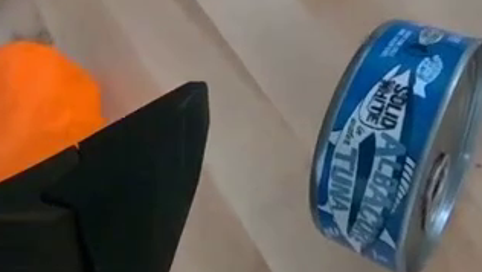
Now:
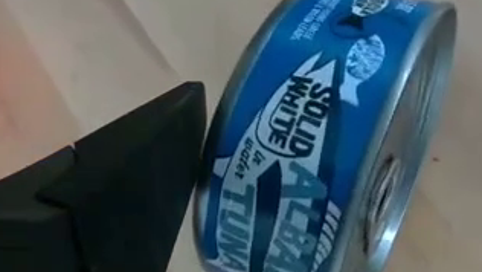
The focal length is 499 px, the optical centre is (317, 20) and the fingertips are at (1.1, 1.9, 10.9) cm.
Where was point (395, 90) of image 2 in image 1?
[450, 89]
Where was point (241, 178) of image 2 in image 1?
[348, 144]
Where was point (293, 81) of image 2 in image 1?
[383, 82]
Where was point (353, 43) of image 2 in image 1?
[421, 60]
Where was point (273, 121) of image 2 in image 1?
[370, 107]
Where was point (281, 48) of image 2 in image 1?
[374, 61]
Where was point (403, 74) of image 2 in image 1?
[453, 80]
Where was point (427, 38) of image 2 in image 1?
[470, 59]
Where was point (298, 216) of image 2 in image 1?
[386, 167]
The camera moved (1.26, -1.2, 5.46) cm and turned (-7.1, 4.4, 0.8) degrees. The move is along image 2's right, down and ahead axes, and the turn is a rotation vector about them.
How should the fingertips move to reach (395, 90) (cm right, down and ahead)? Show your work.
Match in image 1: (450, 89)
Lens distortion: small
Corrected for the turn = (450, 89) rotated by (7.1, -4.4, -0.8) degrees = (409, 25)
Shift in y = 25 - 90 = -65 px
Pixels from centre = 25 - 20 = 5 px
Depth = (focal length × move down - pixels from centre × move ahead) / shift = (499 × (-1.2) - 5 × 5.46) / (-65) = (-598.8 - 27.3) / (-65) = -626.1 / (-65) = 9.6 cm
Right of the camera = (x - centre x) × depth / focal length = (395 - 317) × 9.6 / 499 = 1.5 cm
Down from the camera = (y - centre y) × depth / focal length = (90 - 20) × 9.6 / 499 = 1.3 cm
Offset = (right, down, depth) - fingertips = (1.5, 1.3, 9.6) - (1.1, 1.9, 10.9) = (0.4, -0.6, -1.3) cm
Between the fingers? yes
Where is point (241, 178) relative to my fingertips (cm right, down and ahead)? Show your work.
Match in image 1: (348, 144)
Lens distortion: small
Corrected for the turn = (348, 144) rotated by (7.1, -4.4, -0.8) degrees = (311, 80)
Shift in y = 80 - 178 = -98 px
Pixels from centre = 80 - 20 = 60 px
Depth = (focal length × move down - pixels from centre × move ahead) / shift = (499 × (-1.2) - 60 × 5.46) / (-98) = (-598.8 - 327.6) / (-98) = -926.4 / (-98) = 9.5 cm
Right of the camera = (x - centre x) × depth / focal length = (241 - 317) × 9.5 / 499 = -1.4 cm
Down from the camera = (y - centre y) × depth / focal length = (178 - 20) × 9.5 / 499 = 3.0 cm
Offset = (right, down, depth) - fingertips = (-1.4, 3.0, 9.5) - (1.1, 1.9, 10.9) = (-2.5, 1.1, -1.4) cm
Between the fingers? maybe
